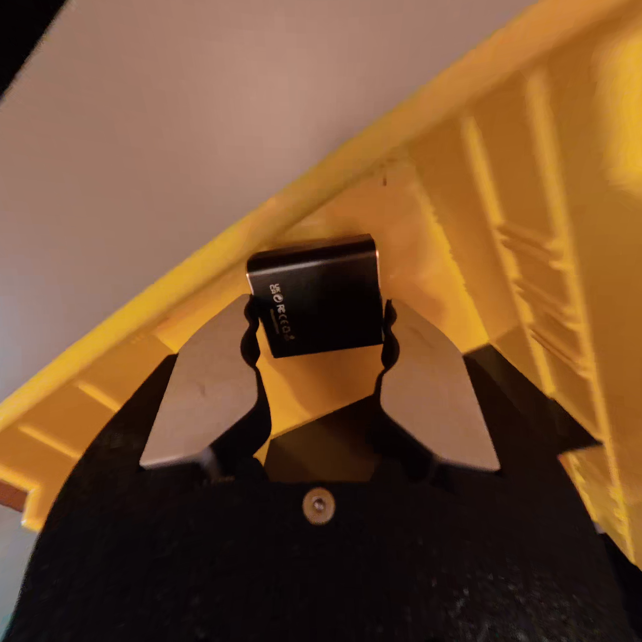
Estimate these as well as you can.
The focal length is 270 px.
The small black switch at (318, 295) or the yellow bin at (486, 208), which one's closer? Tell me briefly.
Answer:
That's the yellow bin.
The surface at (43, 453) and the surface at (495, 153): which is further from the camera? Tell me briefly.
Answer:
The surface at (43, 453) is deeper.
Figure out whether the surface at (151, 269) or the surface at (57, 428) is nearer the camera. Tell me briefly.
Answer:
That's the surface at (57, 428).
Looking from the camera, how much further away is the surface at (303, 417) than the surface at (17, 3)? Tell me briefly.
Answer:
11.3 cm farther.
